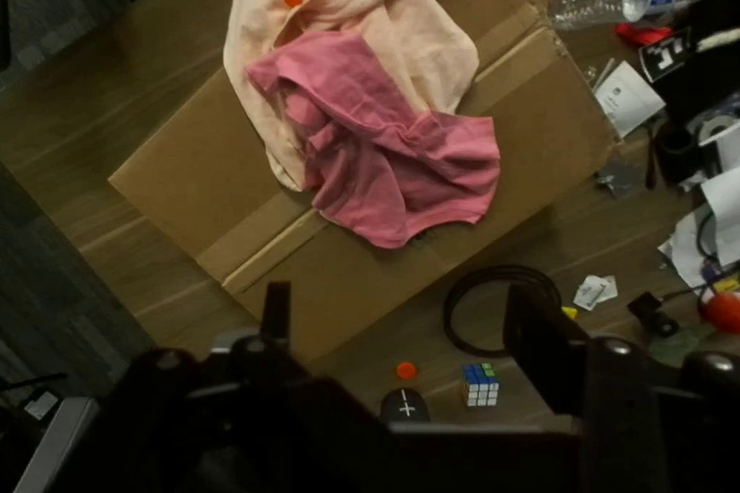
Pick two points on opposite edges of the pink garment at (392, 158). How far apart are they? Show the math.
True size ≈ 30.6 cm
Edge pixels: (248, 67), (482, 215)
Size in pixels = √((482 − 248)² + (215 − 67)²) = 277 px
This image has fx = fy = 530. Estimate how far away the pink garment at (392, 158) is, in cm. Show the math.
Distance = focal length × true size / size in pixels = 530 × 30.6 / 277 = 58.5 cm
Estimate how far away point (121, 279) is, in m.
0.97
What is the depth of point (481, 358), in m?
1.06
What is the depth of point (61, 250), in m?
1.80
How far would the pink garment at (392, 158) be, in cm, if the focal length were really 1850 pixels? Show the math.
Distance = focal length × true size / size in pixels = 1850 × 30.6 / 277 = 204.4 cm
